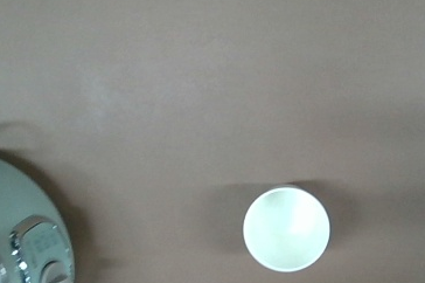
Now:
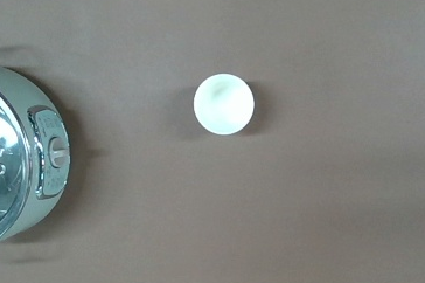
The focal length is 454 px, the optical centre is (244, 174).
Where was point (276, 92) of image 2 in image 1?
[354, 196]
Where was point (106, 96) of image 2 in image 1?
[124, 191]
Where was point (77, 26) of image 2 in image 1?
[88, 98]
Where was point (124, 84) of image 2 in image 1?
[147, 177]
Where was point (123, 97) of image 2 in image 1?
[145, 193]
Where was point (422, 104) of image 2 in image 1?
out of view
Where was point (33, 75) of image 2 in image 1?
[29, 160]
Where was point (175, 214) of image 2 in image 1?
out of view
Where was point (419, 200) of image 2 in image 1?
out of view
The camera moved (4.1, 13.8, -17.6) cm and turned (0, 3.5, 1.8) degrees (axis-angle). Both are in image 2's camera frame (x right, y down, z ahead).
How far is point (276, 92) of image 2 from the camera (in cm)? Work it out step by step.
In image 1: (354, 196)
Lens distortion: small
Without the rotation = (354, 196) rotated by (0, -3.5, -1.8) degrees = (326, 193)
Disparity in y = 193 - 92 = 101 px
Pixels from centre = 193 - 174 = 19 px
Depth = (focal length × move down - pixels from centre × move ahead) / disparity = (454 × 13.8 - 19 × (-17.6)) / 101 = (6265.2 - (-334.4)) / 101 = 6599.6 / 101 = 65.3 cm
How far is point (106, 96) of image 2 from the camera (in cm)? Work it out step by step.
In image 1: (124, 191)
Lens distortion: small
Without the rotation = (124, 191) rotated by (0, -3.5, -1.8) degrees = (94, 196)
Disparity in y = 196 - 96 = 100 px
Pixels from centre = 196 - 174 = 22 px
Depth = (focal length × move down - pixels from centre × move ahead) / disparity = (454 × 13.8 - 22 × (-17.6)) / 100 = (6265.2 - (-387.2)) / 100 = 6652.4 / 100 = 66.5 cm
